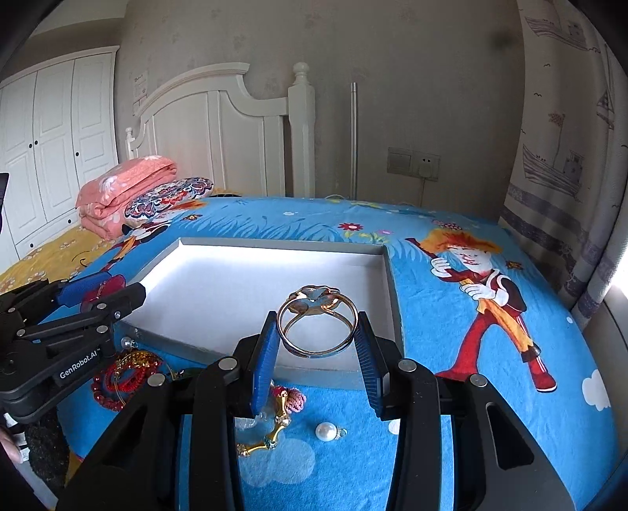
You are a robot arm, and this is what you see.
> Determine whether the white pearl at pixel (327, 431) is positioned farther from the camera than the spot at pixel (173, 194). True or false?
false
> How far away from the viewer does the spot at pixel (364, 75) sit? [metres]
That's 0.619 metres.
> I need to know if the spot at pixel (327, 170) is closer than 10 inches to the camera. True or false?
false
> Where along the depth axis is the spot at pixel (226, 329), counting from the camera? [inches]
8.4 inches from the camera.
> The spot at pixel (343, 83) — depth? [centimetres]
Approximately 66.1 centimetres.
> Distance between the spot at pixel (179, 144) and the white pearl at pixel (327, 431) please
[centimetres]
They're about 137.7 centimetres apart.
